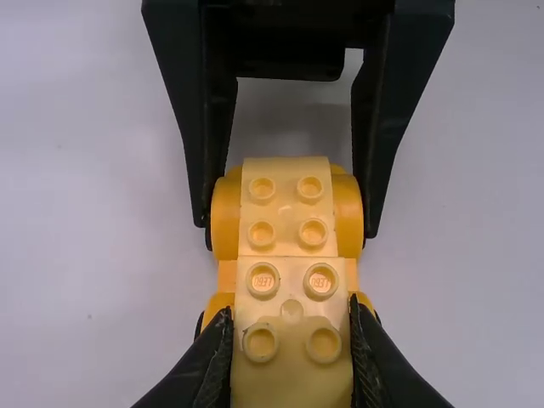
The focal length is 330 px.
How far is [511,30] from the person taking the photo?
20.8 cm

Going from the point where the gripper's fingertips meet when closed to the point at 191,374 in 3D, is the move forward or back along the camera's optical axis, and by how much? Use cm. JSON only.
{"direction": "back", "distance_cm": 3.5}

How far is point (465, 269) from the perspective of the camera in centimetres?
14.1

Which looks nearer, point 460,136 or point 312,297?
point 312,297

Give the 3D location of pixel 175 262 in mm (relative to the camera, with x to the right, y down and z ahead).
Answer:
(-45, 24, 143)

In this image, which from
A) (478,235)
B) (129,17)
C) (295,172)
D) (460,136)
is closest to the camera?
(295,172)

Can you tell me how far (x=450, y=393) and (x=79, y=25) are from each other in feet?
0.914

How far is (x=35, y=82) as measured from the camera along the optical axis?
0.187 meters

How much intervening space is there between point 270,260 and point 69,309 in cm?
9.4

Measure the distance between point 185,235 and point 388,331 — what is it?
9.4 cm

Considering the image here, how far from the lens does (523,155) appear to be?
167mm

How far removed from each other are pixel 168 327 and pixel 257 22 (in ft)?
0.404

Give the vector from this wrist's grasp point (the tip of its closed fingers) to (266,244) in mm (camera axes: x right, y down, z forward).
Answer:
(-4, -23, 8)

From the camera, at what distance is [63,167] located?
16.3 cm

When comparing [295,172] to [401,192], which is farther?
[401,192]

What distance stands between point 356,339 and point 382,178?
2.47 inches

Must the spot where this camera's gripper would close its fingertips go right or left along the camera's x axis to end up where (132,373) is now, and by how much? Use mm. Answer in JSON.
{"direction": "left", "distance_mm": 56}

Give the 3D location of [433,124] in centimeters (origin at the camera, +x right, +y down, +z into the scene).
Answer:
(8.2, -4.4, 17.5)

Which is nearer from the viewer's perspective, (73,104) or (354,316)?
(354,316)

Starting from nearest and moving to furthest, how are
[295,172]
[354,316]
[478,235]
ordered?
1. [354,316]
2. [295,172]
3. [478,235]

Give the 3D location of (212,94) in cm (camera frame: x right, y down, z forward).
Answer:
(-2.3, -3.9, 11.5)

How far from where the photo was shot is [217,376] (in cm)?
6.2

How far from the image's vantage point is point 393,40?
9.9 cm

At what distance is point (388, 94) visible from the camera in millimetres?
105

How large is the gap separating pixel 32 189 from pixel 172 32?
0.368 ft

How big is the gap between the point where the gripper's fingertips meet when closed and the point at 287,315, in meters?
0.006

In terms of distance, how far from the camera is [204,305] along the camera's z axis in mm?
135
